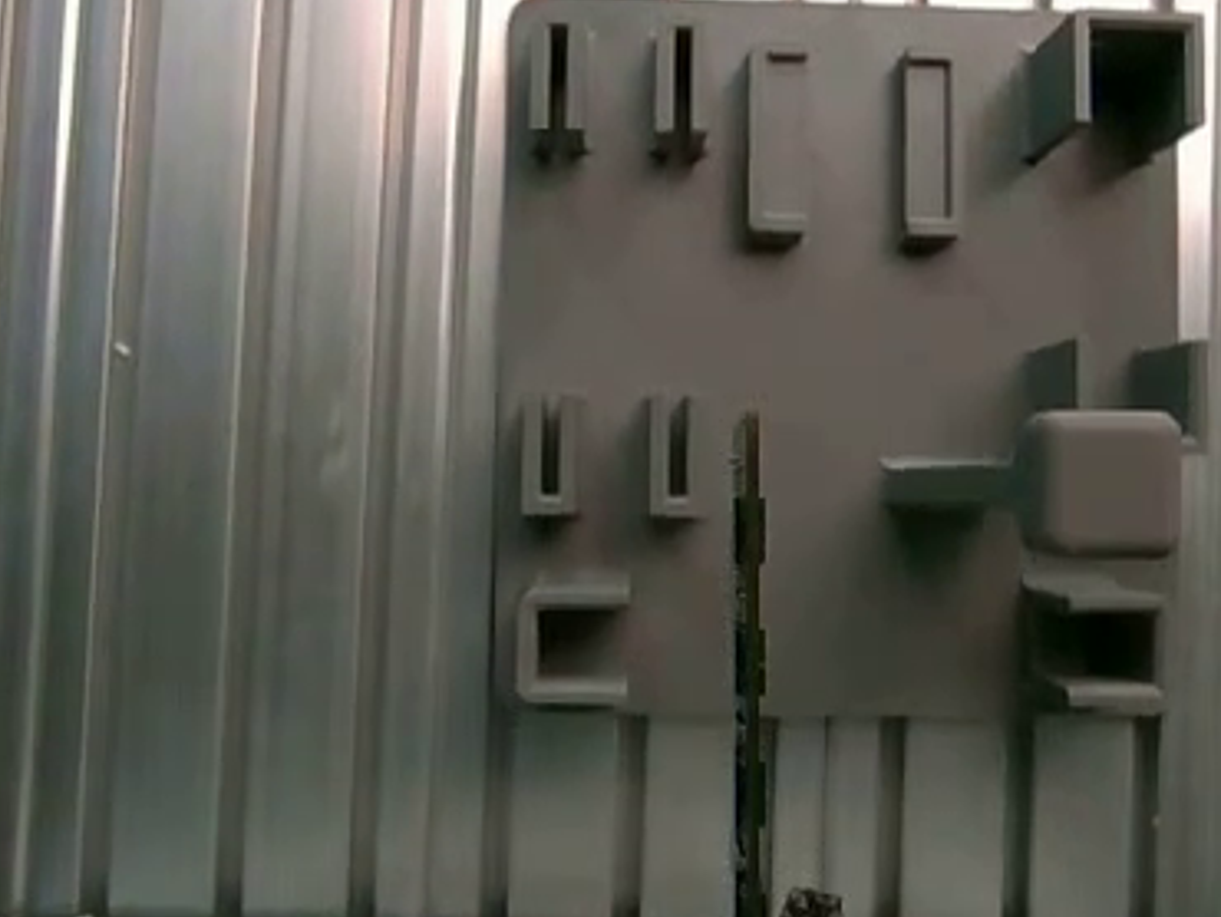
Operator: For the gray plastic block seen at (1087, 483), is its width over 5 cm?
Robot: No.
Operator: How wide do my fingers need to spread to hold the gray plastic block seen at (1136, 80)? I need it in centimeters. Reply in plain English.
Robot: The width of the gray plastic block seen at (1136, 80) is 5.1 cm.
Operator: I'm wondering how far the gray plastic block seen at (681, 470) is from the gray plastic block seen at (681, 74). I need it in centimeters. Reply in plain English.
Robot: A string stretched from the gray plastic block seen at (681, 74) to the gray plastic block seen at (681, 470) would measure 11.6 cm.
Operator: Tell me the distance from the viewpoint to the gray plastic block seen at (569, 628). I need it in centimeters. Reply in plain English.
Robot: The depth of the gray plastic block seen at (569, 628) is 36.9 cm.
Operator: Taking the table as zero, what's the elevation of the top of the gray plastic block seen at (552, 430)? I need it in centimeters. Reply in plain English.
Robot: The top of the gray plastic block seen at (552, 430) is 3.0 cm above the table.
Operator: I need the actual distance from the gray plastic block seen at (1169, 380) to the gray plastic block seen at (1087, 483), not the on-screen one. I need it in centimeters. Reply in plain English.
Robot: Measured in 3D, the distance from the gray plastic block seen at (1169, 380) to the gray plastic block seen at (1087, 483) is 13.5 cm.
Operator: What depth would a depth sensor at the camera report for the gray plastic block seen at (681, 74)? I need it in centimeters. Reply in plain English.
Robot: In this image, the depth of the gray plastic block seen at (681, 74) is roughly 38.3 cm.
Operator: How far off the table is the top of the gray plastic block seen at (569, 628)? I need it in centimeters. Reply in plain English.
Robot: Measured up from the table, the highest point of the gray plastic block seen at (569, 628) is at 4.4 cm.
